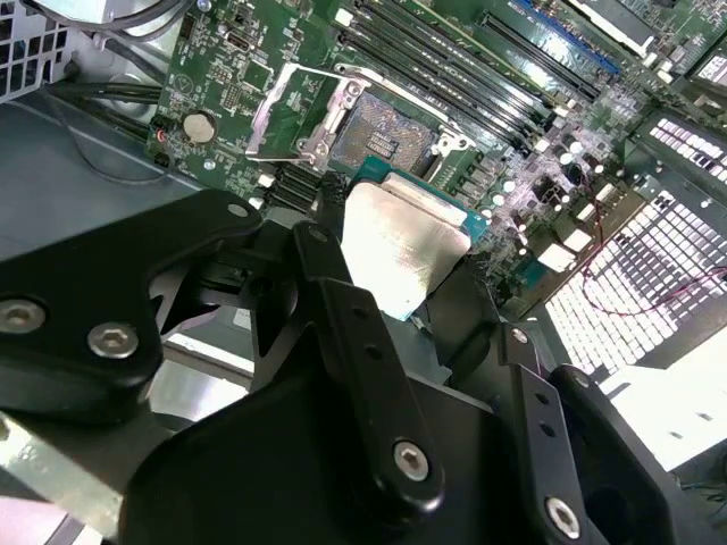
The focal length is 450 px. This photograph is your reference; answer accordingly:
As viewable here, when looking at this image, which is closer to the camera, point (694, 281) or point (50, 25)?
point (694, 281)

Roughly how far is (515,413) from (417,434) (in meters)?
0.029

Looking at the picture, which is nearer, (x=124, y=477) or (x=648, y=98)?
(x=124, y=477)

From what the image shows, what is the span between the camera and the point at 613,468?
0.299ft

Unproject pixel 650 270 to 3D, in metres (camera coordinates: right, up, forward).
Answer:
(0.174, 0.000, 0.269)

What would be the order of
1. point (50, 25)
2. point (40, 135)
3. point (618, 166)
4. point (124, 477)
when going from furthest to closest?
1. point (618, 166)
2. point (40, 135)
3. point (50, 25)
4. point (124, 477)

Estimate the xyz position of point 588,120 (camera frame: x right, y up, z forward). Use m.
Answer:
(0.151, 0.099, 0.297)

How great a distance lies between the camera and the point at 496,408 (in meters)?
0.094

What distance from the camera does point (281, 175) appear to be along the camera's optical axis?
0.320 metres

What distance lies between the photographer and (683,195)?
0.269 metres

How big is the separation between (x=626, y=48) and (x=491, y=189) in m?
0.129

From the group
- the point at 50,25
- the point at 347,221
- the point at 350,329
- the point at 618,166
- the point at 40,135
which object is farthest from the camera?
the point at 618,166

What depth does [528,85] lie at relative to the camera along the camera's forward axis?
283 mm

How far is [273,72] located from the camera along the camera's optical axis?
0.285 m

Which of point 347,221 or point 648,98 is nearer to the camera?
point 347,221

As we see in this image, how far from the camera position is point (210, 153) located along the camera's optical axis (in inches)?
12.45

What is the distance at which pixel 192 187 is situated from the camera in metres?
0.322

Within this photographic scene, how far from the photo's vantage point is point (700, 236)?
249 mm

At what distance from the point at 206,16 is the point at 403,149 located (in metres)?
0.146

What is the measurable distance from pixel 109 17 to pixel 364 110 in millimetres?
147

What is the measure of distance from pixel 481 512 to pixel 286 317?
57 mm

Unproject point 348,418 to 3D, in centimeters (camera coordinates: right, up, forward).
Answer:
(-0.2, -2.2, 6.6)

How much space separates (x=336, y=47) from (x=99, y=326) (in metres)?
0.258
